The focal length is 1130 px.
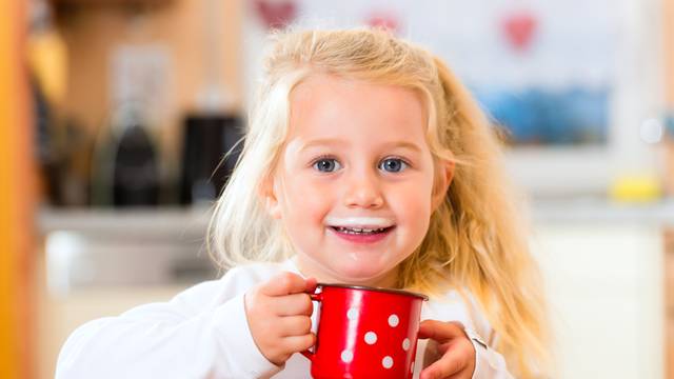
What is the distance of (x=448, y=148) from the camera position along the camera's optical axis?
4.54 feet

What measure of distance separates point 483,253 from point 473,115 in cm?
18

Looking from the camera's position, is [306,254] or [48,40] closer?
[306,254]

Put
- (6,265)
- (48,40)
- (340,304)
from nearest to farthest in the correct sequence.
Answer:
(340,304)
(6,265)
(48,40)

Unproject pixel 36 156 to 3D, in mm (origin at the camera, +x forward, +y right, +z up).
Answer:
(3361, -896, 99)

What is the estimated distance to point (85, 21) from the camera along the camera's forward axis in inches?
153

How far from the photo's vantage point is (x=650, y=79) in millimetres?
3965

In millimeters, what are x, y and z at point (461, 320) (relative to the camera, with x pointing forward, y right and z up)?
(1351, 149, -157)

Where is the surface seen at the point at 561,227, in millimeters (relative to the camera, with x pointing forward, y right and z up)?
(3305, 659, -113)

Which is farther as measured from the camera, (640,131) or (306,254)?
(640,131)

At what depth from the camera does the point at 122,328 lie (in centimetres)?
120

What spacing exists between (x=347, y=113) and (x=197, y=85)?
2753 mm

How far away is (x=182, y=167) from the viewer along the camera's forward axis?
361cm

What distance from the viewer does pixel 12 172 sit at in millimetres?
3172

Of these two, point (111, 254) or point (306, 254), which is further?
point (111, 254)

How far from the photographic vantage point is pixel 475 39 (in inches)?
159

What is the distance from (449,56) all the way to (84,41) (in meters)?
1.28

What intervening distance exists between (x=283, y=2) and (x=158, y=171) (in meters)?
0.82

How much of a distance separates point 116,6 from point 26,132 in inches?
32.7

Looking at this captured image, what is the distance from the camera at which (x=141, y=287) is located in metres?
3.27

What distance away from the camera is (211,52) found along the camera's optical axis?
3.90 meters

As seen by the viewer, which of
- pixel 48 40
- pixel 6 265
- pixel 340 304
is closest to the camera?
pixel 340 304

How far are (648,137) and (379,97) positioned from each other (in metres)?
2.94
